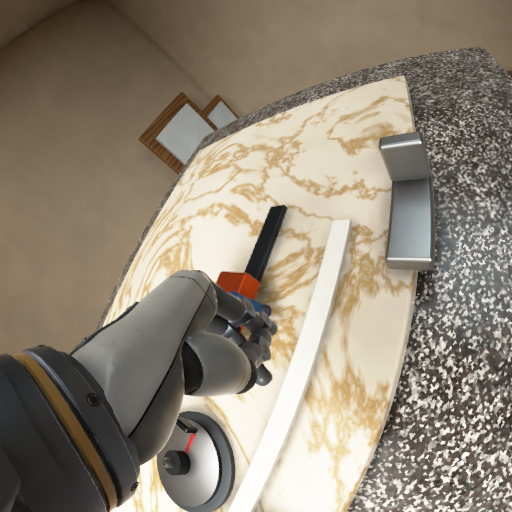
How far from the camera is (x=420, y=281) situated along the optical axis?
11.31 inches

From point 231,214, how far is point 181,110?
2144 mm

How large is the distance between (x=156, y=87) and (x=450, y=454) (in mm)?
3109

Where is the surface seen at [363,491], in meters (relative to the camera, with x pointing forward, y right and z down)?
(0.188, 0.123, 0.269)

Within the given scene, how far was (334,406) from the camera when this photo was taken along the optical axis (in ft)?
0.788

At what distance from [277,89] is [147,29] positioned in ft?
5.482

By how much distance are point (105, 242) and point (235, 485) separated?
7.085 feet

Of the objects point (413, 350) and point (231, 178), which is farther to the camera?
point (231, 178)

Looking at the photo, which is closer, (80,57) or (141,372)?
(141,372)

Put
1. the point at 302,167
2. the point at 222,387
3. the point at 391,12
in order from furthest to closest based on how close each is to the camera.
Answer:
the point at 391,12 → the point at 302,167 → the point at 222,387

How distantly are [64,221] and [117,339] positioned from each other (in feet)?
7.254

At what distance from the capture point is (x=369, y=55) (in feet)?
5.300

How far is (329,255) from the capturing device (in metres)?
0.339

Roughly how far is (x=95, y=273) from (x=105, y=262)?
0.431 ft

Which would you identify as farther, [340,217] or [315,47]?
[315,47]

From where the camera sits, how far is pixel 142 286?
0.682m

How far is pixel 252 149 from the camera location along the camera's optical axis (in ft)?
2.296

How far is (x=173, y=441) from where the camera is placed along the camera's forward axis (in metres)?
0.311

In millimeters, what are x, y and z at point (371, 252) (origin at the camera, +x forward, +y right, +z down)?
(313, 151, -5)

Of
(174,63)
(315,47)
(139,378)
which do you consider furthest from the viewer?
(174,63)

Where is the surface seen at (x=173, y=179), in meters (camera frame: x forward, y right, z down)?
(2.428, -0.831, -0.771)

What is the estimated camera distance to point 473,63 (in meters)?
0.373

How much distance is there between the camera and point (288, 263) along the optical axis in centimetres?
39.4
